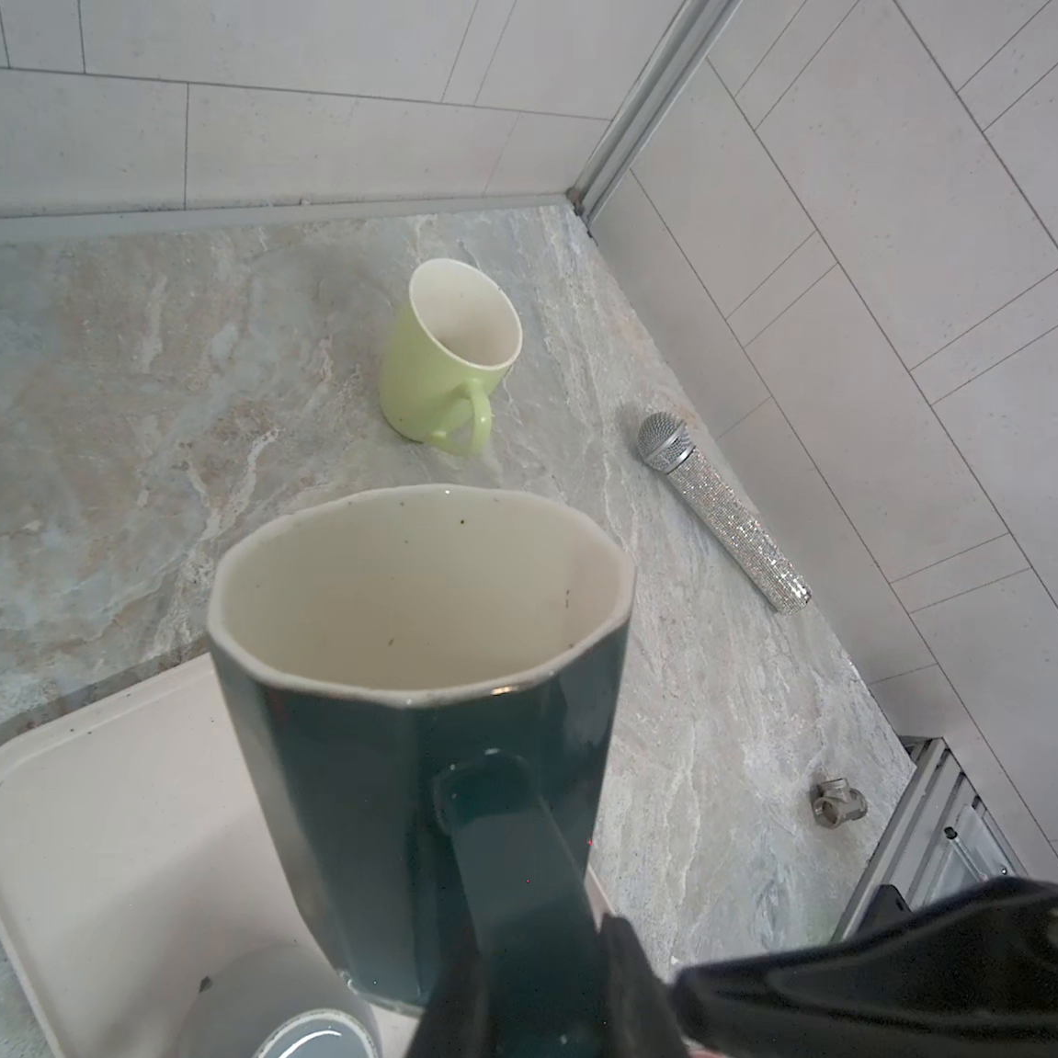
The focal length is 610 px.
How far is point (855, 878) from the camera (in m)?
0.563
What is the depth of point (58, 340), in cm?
37.5
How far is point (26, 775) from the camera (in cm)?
29.4
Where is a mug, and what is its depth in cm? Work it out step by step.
Pixel: (426, 358)
Edge pixels: (390, 334), (504, 375)
Size in pixels = √((504 - 390)² + (375 - 334)²) = 121 px
Actual size ≈ 8.2 cm
Depth = focal length · actual size / size in pixels = 610 · 8.2 / 121 = 41.3 cm
